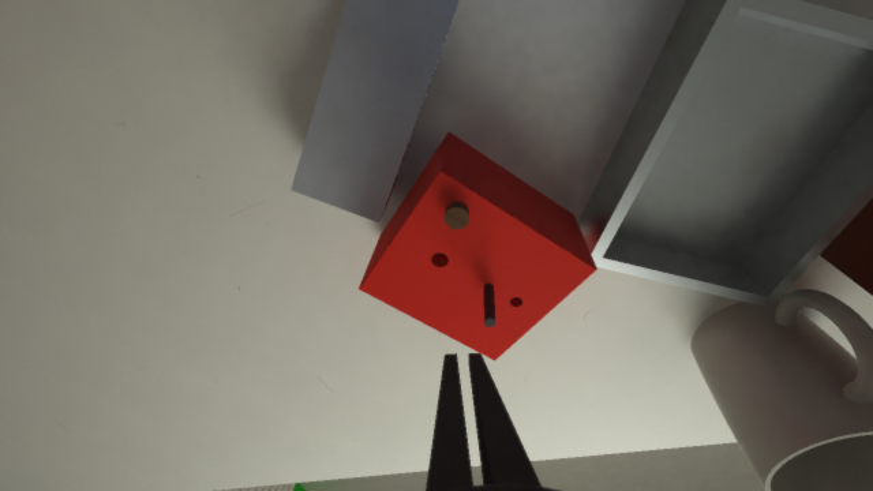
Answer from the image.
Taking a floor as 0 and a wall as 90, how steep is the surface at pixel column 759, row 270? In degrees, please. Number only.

90

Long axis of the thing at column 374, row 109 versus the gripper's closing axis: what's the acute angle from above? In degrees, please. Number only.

68

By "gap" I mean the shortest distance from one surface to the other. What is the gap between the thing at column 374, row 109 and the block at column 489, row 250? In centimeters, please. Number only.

0.8

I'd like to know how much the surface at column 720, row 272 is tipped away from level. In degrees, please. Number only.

90

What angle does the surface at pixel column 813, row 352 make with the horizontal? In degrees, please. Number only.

88

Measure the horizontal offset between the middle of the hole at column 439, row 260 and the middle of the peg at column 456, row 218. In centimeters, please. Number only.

2.8

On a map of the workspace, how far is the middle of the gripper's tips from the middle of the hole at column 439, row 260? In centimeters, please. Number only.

2.0

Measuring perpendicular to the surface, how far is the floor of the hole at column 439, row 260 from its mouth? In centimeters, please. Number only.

1.0

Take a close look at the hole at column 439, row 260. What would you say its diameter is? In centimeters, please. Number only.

0.8

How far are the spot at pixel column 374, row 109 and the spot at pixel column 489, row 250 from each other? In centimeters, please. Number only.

8.8

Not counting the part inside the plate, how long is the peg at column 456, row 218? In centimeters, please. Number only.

0.6

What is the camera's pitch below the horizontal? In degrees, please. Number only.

57

